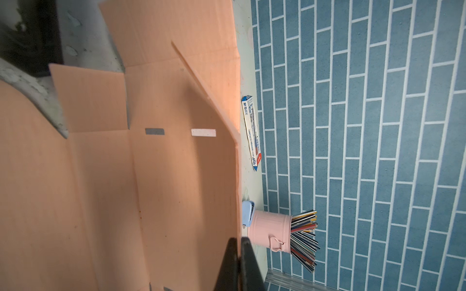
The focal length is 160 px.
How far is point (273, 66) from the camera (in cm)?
53.5
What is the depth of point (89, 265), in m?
0.123
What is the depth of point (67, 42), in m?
0.125
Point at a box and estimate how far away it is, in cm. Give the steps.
Location: (246, 100)
Opposite edges: (246, 96), (258, 164)
Span in the image = sqrt((258 - 246)^2 + (164 - 96)^2) = 69 px
Physical span: about 19.2 cm
Distance from the camera = focal length * physical span / span in the image = 160 * 19.2 / 69 = 44.5 cm
